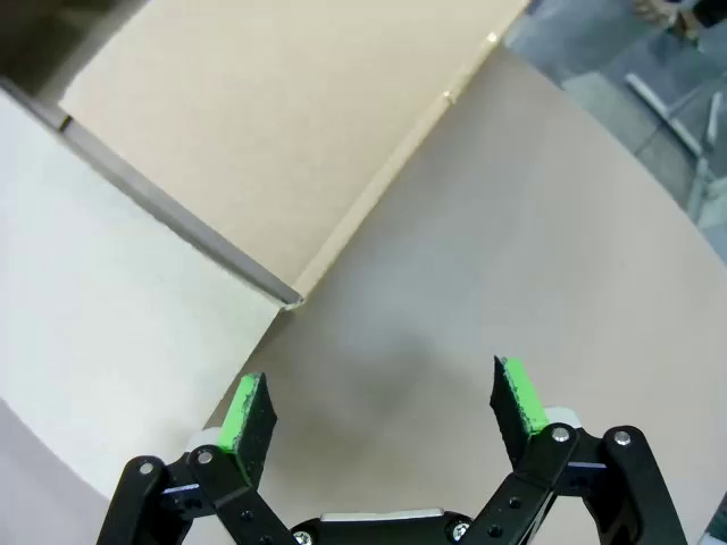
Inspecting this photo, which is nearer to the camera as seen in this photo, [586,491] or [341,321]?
[586,491]

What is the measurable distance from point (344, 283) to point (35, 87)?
0.999 ft

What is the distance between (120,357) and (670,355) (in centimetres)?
41.6

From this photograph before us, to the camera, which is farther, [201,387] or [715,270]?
[715,270]

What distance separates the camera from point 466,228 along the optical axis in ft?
0.875

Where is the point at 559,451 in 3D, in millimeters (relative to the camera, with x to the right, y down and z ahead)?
(48, 41, 88)

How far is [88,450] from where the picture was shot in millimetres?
219

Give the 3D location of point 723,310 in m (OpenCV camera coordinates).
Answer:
(0.349, 0.027, 0.294)

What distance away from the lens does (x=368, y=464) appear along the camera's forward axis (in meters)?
0.244

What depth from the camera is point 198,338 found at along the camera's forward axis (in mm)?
233

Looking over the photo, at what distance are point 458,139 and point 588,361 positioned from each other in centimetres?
18.6

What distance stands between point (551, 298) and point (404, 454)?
14.6cm

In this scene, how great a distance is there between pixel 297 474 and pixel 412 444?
7.5 centimetres

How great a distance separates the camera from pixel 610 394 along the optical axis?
269 mm

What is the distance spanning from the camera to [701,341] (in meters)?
0.286

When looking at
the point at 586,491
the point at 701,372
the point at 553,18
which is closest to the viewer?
the point at 586,491

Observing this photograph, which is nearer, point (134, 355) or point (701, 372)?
point (134, 355)

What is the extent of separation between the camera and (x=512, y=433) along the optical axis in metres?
0.114

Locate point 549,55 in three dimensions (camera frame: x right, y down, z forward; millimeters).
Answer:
(673, -828, 1249)

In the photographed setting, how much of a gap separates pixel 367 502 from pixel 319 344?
10.8 centimetres

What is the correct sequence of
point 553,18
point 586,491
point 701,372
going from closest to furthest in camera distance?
point 586,491 < point 701,372 < point 553,18

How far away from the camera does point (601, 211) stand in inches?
11.14

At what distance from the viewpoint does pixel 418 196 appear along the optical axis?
0.264 metres
